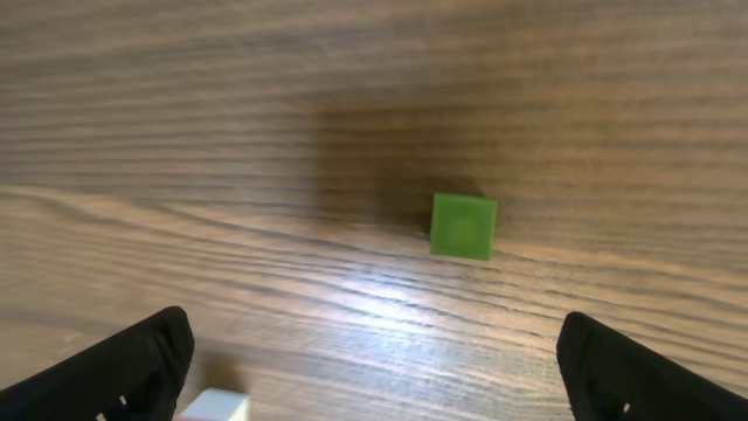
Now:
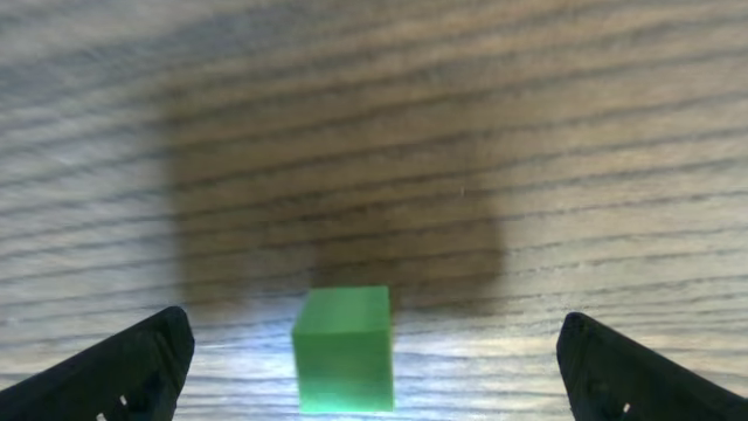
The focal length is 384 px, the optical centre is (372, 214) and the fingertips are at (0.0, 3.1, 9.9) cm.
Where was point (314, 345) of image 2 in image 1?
[447, 207]
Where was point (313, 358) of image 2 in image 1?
[444, 215]
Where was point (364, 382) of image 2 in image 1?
[473, 239]
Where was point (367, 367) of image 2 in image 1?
[477, 227]
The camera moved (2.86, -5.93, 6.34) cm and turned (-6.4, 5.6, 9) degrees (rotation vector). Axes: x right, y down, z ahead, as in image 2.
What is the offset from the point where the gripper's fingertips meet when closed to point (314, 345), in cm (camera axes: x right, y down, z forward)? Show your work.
Same point in image 1: (447, 207)
Lens distortion: small
Without the rotation = (447, 207) rotated by (6.4, -5.6, -9) degrees = (404, 156)
Shift in y = 156 - 345 = -189 px
Pixels from centre = 156 - 214 = -58 px
Depth = (focal length × move down - pixels from centre × move ahead) / shift = (384 × (-5.93) - (-58) × 6.34) / (-189) = (-2277.12 - (-367.72)) / (-189) = -1909.4 / (-189) = 10.1 cm
Right of the camera = (x - centre x) × depth / focal length = (314 - 372) × 10.1 / 384 = -1.5 cm
Down from the camera = (y - centre y) × depth / focal length = (345 - 214) × 10.1 / 384 = 3.4 cm
From the fingertips = (right, down, depth) - fingertips = (-1.5, 3.4, 10.1) - (0.0, 3.1, 9.9) = (-1.5, 0.3, 0.2) cm
Between the fingers? yes
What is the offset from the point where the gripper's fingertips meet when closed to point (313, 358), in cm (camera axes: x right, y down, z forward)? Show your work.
Same point in image 1: (444, 215)
Lens distortion: small
Without the rotation = (444, 215) rotated by (6.4, -5.6, -9) degrees = (402, 164)
Shift in y = 164 - 358 = -194 px
Pixels from centre = 164 - 214 = -50 px
Depth = (focal length × move down - pixels from centre × move ahead) / shift = (384 × (-5.93) - (-50) × 6.34) / (-194) = (-2277.12 - (-317)) / (-194) = -1960.12 / (-194) = 10.1 cm
Right of the camera = (x - centre x) × depth / focal length = (313 - 372) × 10.1 / 384 = -1.6 cm
Down from the camera = (y - centre y) × depth / focal length = (358 - 214) × 10.1 / 384 = 3.8 cm
From the fingertips = (right, down, depth) - fingertips = (-1.6, 3.8, 10.1) - (0.0, 3.1, 9.9) = (-1.6, 0.7, 0.2) cm
Between the fingers? yes
